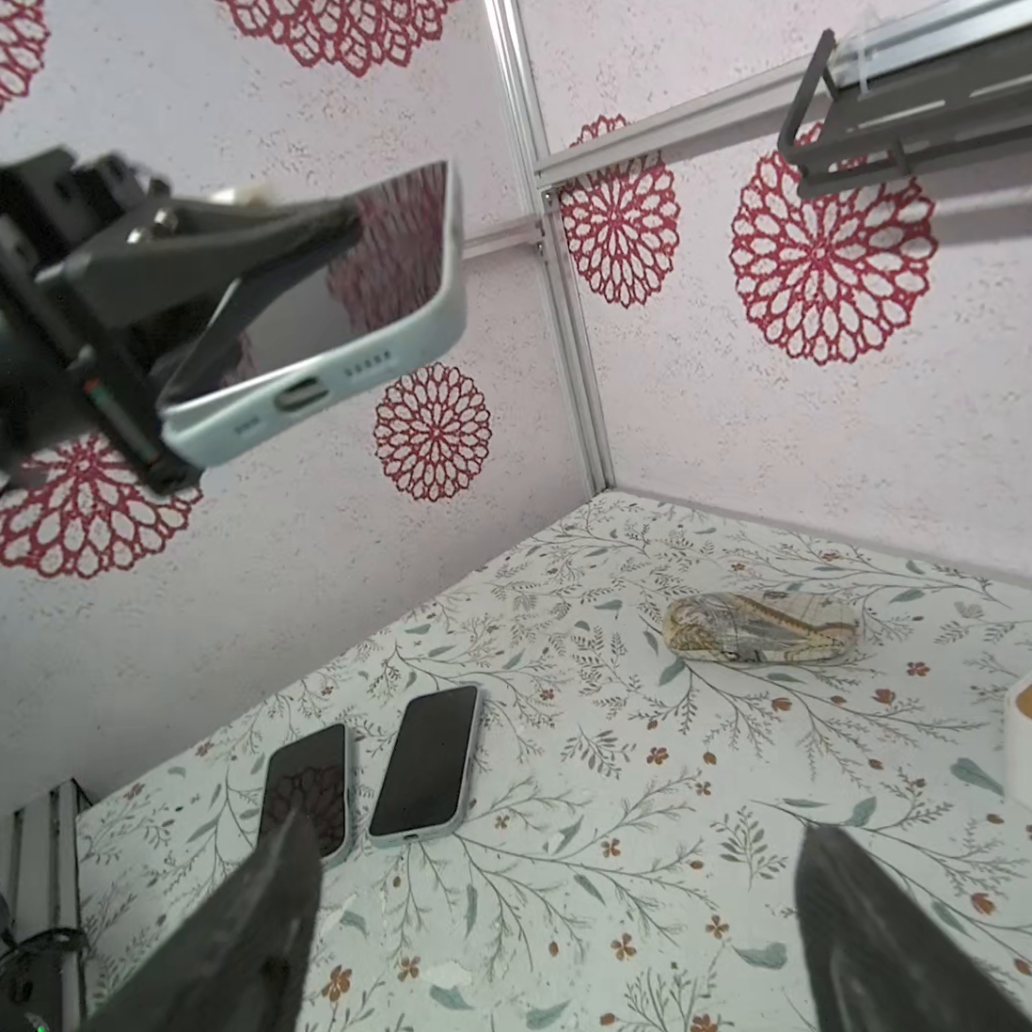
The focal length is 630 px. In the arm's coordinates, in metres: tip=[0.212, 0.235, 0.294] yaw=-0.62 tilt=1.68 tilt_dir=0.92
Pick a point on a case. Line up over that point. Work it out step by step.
Case: at (422, 341)
Going straight down, the gripper lands: below the picture
Offset right in the picture ≈ -0.012 m
Offset up in the picture ≈ 0.066 m
Picture right, in the arm's axes = (cos(yaw), sin(yaw)) = (cos(-0.62), sin(-0.62)) = (0.814, -0.581)
Picture up, in the arm's axes = (-sin(yaw), cos(yaw)) = (0.581, 0.814)
Move = offset right · picture right + offset up · picture up = -0.012 · (0.814, -0.581) + 0.066 · (0.581, 0.814) = (0.029, 0.061) m
New position = tip + move = (0.212, 0.235) + (0.029, 0.061) = (0.241, 0.296) m
Length of the move = √(0.029² + 0.061²) = 0.068 m
Lined up already (within 0.02 m)? 0.068 ≥ 0.02, so no
